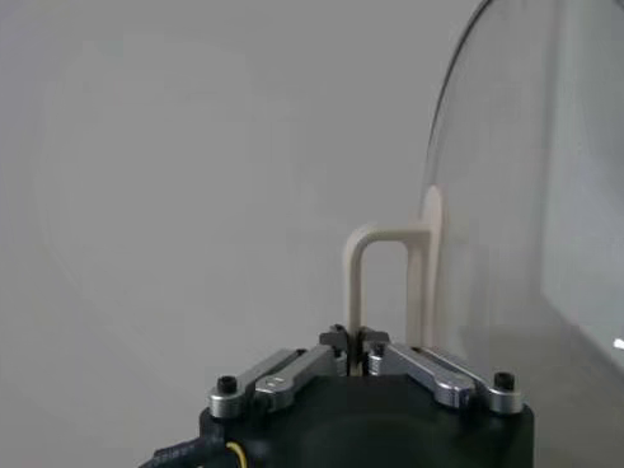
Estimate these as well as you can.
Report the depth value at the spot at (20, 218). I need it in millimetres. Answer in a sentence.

The distance from the camera to the spot at (20, 218) is 556 millimetres.

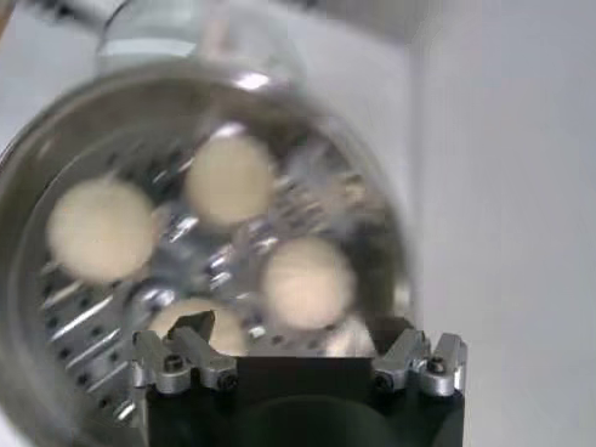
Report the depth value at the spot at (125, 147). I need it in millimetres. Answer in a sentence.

The distance from the camera to the spot at (125, 147) is 333 millimetres.

